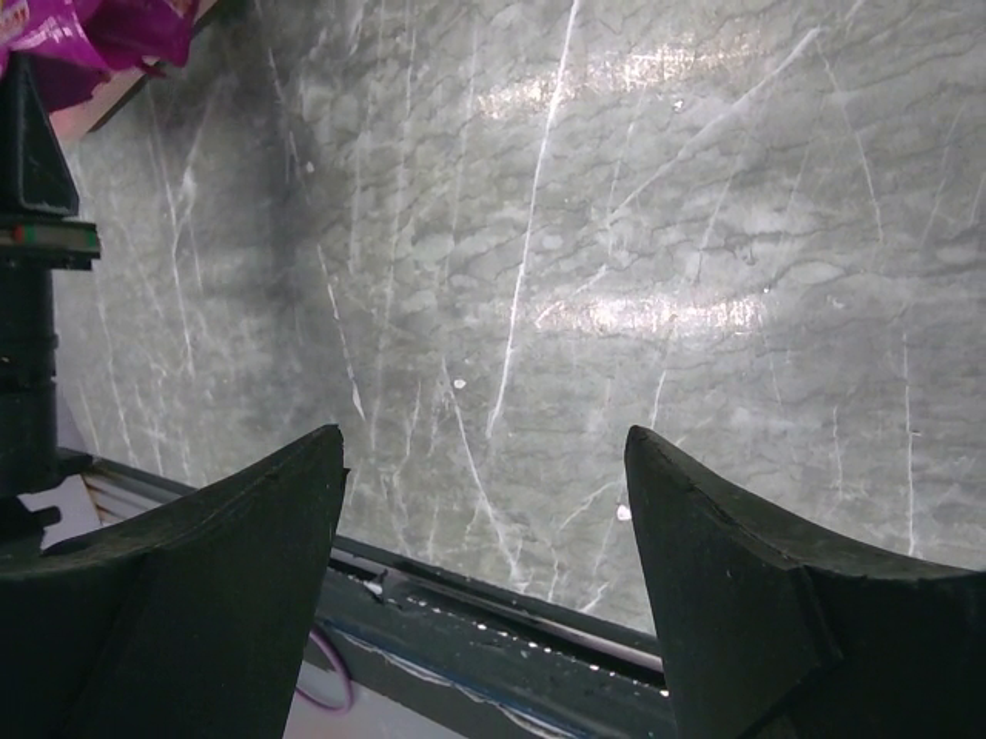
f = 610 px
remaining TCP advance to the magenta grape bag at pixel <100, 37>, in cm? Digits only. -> 16.3
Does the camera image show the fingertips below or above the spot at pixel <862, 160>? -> below
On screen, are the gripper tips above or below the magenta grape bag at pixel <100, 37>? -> below
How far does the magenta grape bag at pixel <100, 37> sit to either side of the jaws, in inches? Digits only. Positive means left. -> +6.0
